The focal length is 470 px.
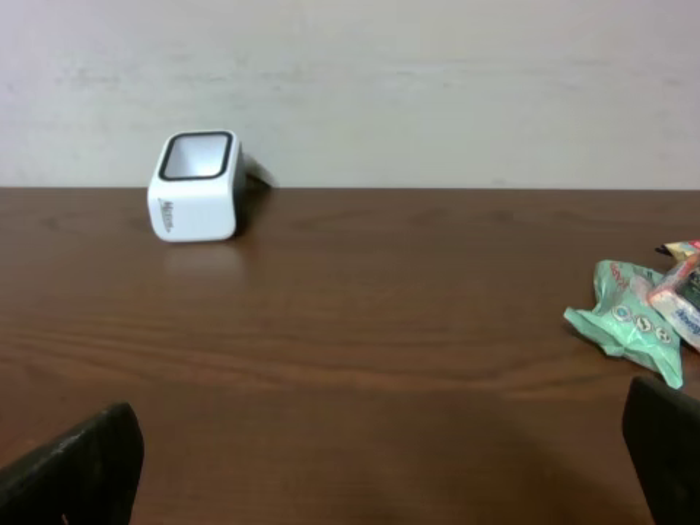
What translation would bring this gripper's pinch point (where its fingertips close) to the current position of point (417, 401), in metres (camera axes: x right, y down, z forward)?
(0.042, 0.058, 0.219)

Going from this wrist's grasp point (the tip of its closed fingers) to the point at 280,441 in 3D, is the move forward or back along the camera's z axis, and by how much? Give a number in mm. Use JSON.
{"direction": "forward", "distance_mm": 198}

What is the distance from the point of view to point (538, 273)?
1.429ft

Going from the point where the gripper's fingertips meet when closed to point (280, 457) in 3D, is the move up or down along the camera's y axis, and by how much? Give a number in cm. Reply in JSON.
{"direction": "down", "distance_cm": 8.2}

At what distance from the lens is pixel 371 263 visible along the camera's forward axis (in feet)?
1.52

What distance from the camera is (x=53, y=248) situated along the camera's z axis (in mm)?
516

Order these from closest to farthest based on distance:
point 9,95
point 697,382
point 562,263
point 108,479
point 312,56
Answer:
point 108,479 → point 697,382 → point 562,263 → point 312,56 → point 9,95

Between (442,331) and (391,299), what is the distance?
5.8 centimetres

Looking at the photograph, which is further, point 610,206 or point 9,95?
point 9,95

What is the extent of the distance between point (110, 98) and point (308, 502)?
55.1cm

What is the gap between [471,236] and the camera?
0.50m

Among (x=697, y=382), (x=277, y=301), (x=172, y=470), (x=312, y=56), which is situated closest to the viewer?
(x=172, y=470)

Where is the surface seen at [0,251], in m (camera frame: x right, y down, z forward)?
(-0.374, -0.012, 0.518)

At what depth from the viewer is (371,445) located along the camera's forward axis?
287 millimetres

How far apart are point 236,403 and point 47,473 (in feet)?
0.86

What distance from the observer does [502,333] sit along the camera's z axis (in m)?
0.37

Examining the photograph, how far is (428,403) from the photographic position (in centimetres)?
31.2

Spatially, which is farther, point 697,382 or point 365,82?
point 365,82

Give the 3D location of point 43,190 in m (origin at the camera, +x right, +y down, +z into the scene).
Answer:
(-0.421, -0.099, 0.663)

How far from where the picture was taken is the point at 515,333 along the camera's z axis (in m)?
0.37

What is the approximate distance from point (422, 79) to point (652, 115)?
267 mm

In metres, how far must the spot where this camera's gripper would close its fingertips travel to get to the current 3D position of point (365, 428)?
0.21

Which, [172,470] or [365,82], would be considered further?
[365,82]

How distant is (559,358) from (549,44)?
348 millimetres

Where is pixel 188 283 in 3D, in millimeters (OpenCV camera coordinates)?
(-150, 20, 448)

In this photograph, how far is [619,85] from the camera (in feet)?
1.67

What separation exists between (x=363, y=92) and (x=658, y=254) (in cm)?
36.0
